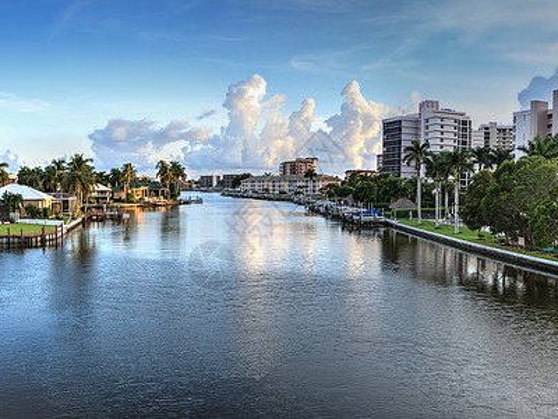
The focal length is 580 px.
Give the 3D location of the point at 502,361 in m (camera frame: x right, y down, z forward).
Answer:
(8.70, 5.89, 22.66)

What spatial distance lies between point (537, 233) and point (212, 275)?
2579cm

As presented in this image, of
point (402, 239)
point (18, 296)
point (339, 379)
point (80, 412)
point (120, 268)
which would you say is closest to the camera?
point (80, 412)

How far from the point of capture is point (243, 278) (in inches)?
1604

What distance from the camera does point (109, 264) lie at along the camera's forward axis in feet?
153

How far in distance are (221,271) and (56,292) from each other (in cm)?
1287

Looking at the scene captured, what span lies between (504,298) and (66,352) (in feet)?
81.7

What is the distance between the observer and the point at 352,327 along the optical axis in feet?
90.3

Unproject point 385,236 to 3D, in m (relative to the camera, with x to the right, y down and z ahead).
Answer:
(13.91, 3.56, 75.79)

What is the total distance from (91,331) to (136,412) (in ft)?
31.2

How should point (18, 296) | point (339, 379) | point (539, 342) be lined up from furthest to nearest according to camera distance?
point (18, 296), point (539, 342), point (339, 379)

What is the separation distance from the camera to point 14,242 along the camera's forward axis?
194ft

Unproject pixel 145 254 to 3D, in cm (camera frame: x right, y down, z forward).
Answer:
(-1238, 421, 5336)

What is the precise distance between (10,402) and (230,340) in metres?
9.49

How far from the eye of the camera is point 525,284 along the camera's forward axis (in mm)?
39336

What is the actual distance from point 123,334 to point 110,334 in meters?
0.56

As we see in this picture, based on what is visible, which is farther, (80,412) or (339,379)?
(339,379)

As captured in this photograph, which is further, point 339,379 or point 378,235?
point 378,235

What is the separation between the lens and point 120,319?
93.3 feet

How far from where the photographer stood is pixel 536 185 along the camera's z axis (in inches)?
1965

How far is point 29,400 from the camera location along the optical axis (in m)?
18.3

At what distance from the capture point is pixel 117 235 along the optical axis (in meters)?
72.6
